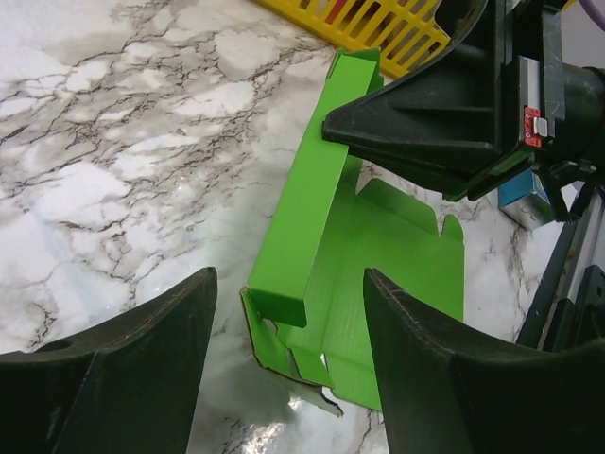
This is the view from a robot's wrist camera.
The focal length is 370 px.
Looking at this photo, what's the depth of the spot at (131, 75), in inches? 9.5 inches
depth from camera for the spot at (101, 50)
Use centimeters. 23.9 centimeters
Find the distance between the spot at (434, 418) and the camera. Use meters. 0.070 meters
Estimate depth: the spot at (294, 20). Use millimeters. 365 millimeters
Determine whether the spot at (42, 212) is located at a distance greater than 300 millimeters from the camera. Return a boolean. False
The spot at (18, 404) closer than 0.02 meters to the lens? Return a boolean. False
